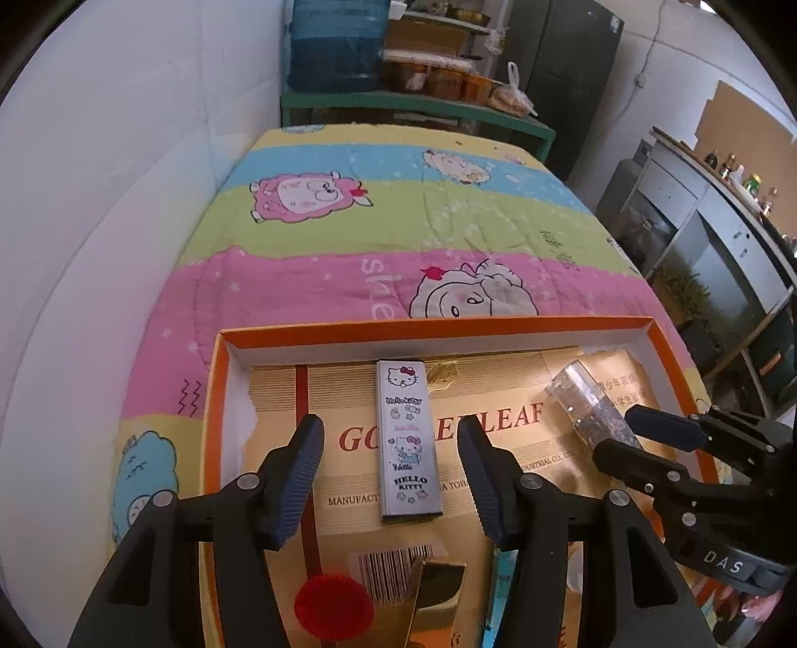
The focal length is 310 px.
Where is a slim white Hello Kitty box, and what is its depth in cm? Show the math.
Pixel: (408, 457)
Edges: (379, 439), (434, 437)
Apparent size = √((434 - 379)² + (439 - 437)²) = 55 px
Physical size ≈ 2.4 cm
Distance from the camera = focal length × physical size / apparent size = 310 × 2.4 / 55 = 13.5 cm
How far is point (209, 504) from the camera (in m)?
0.068
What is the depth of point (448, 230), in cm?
25.3
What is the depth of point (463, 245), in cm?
24.3
